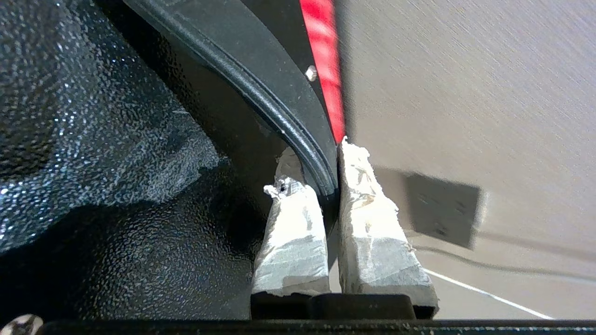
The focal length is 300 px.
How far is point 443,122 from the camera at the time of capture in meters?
0.291

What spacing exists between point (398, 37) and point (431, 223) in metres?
0.305

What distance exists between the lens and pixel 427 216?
0.439 metres

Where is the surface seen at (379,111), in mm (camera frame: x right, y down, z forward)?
(83, -60, 313)

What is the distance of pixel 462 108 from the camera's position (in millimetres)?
269

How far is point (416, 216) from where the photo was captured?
0.450m

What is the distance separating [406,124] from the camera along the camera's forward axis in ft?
1.027

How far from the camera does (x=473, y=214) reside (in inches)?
15.33

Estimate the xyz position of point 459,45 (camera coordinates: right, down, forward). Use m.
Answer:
(0.121, -0.094, 0.225)

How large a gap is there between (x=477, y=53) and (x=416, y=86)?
55mm

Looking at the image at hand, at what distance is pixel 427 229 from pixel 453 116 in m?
0.245

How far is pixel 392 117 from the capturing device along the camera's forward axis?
31.4cm

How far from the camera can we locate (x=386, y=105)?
0.995 ft

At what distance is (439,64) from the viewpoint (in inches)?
9.59

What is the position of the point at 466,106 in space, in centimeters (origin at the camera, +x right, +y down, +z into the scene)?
(14.9, -5.6, 26.5)
